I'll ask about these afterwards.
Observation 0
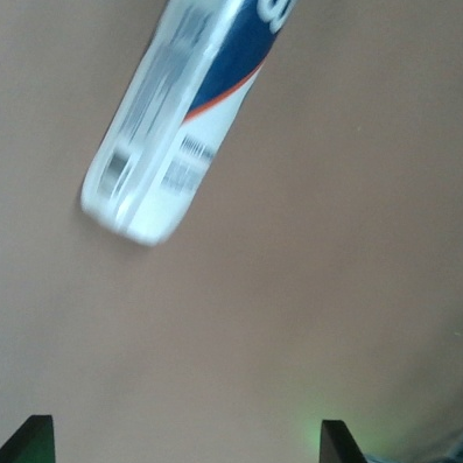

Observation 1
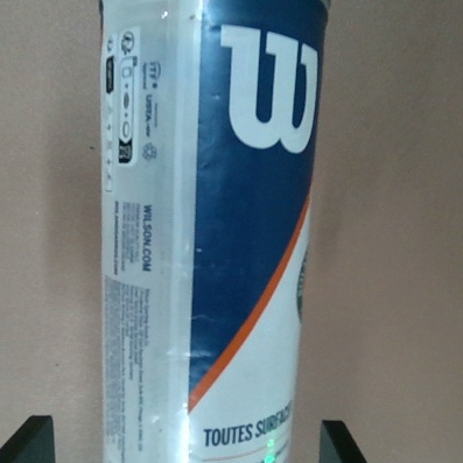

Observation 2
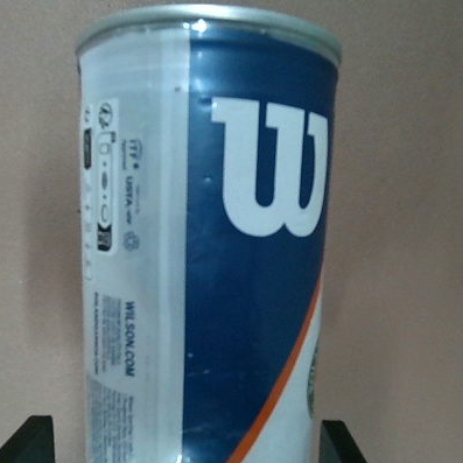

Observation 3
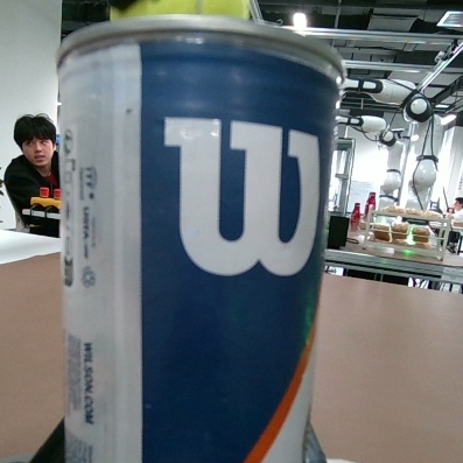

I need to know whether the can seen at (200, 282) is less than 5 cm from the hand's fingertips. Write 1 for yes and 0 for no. 0
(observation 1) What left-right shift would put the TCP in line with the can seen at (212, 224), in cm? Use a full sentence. Centering the tool tip on the can seen at (212, 224) calls for a sideways translation of 1.0 cm right.
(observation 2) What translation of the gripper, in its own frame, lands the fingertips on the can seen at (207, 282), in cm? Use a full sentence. Relative to the jaws and in their own frame, the can seen at (207, 282) is 0.8 cm right, 6.5 cm up and 5.3 cm back.
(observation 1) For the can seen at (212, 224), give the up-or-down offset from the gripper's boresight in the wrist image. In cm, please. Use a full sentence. Looking through the wrist camera, the vertical separation between the gripper's forward line and the can seen at (212, 224) is 8.0 cm up.
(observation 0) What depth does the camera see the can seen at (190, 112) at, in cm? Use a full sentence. The can seen at (190, 112) appears at a camera distance of 28.4 cm.
